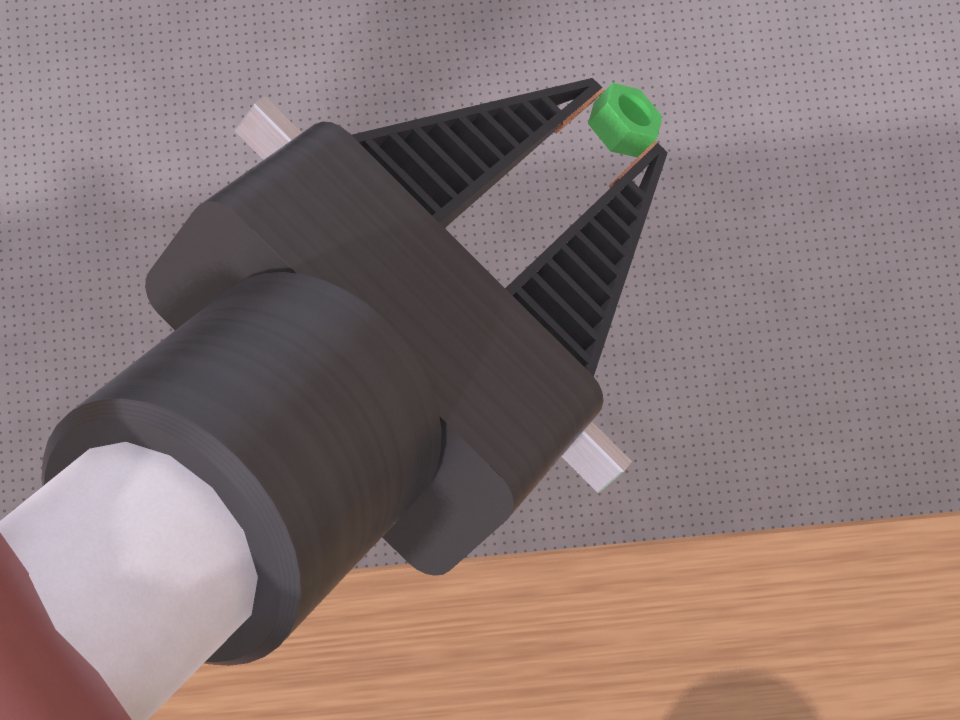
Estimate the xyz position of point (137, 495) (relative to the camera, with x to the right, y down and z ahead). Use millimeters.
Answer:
(-68, 27, 378)

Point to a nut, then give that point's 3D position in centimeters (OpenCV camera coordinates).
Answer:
(625, 120), at (4.4, -7.2, 57.6)

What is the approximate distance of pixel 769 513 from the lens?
1.689 m

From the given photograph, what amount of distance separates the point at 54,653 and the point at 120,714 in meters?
0.017

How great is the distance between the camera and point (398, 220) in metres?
0.469

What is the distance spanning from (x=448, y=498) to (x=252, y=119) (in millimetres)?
114

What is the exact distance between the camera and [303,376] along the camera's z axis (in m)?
0.406

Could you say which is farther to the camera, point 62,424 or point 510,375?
point 510,375

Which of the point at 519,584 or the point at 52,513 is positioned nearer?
the point at 52,513

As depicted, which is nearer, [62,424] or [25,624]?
[25,624]

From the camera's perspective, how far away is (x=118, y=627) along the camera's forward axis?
14.14 inches

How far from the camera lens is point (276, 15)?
1774 mm

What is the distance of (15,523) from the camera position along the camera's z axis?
37.2cm

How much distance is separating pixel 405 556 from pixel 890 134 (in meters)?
1.364

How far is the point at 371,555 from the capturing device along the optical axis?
1.686 m

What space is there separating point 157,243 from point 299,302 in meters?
1.341

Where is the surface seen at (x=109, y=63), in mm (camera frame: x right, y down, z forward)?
(-343, -274, 1768)

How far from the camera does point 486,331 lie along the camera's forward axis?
0.464 m
